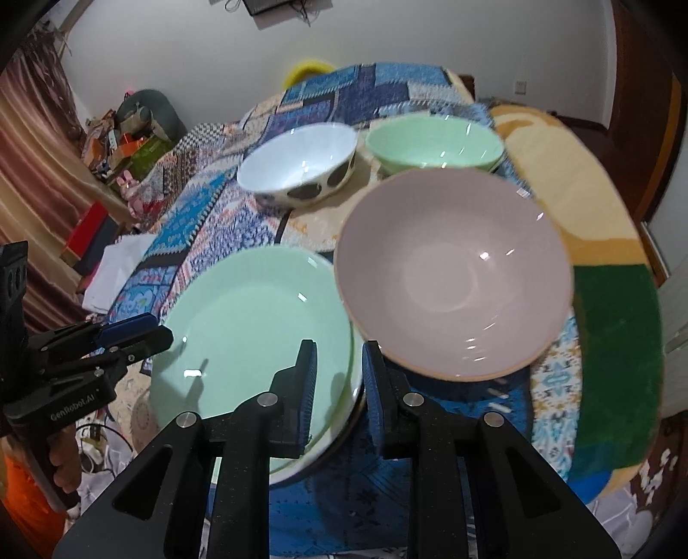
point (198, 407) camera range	0.173m
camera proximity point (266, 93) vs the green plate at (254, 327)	the green plate at (254, 327)
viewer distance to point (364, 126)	0.440m
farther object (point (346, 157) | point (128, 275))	point (128, 275)
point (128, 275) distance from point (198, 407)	0.700m
